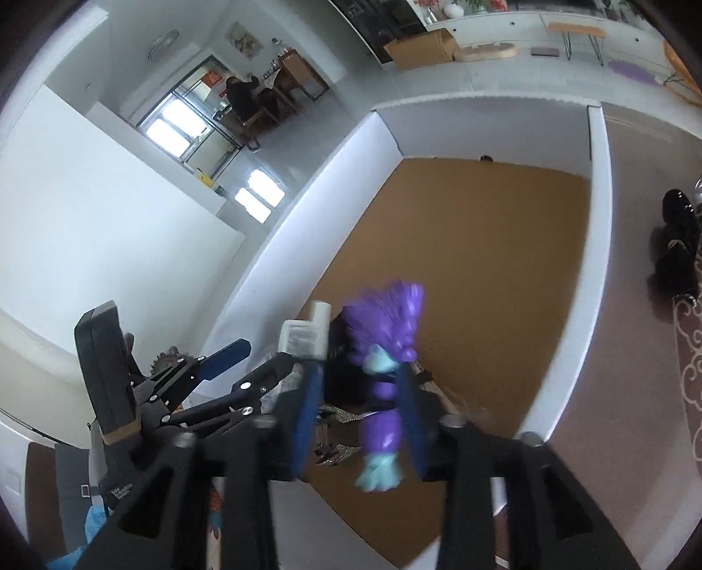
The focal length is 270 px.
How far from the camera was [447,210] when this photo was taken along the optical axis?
0.305m

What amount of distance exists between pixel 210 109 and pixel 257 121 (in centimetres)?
102.5

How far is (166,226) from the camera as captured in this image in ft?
5.860

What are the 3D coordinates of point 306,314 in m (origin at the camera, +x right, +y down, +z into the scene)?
(-0.064, 0.016, 0.355)

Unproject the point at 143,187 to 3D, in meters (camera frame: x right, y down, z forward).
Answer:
(-1.719, -0.936, 1.557)

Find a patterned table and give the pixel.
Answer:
(636,329)

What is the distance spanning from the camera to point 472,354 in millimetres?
217

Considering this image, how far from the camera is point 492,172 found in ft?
0.950

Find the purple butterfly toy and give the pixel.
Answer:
(386, 351)

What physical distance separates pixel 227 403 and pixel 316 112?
350.8 cm

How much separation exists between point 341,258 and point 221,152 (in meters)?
4.564

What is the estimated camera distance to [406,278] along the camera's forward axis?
0.970ft

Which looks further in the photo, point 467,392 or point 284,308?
point 284,308

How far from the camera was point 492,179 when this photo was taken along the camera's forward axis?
0.284 m

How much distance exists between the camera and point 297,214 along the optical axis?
323 millimetres

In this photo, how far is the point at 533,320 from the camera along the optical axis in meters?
0.194

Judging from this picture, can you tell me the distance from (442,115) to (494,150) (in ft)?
0.276

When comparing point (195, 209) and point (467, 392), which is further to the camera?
point (195, 209)

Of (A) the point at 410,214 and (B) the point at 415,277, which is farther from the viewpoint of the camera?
(A) the point at 410,214
